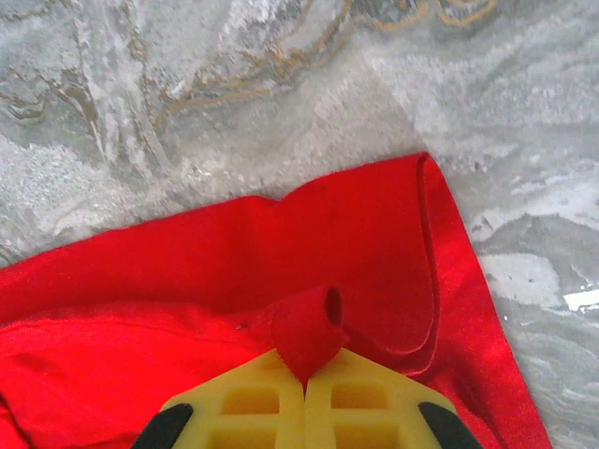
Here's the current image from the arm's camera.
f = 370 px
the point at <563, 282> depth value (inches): 5.0
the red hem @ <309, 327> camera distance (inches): 3.0
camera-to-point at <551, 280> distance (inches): 5.0
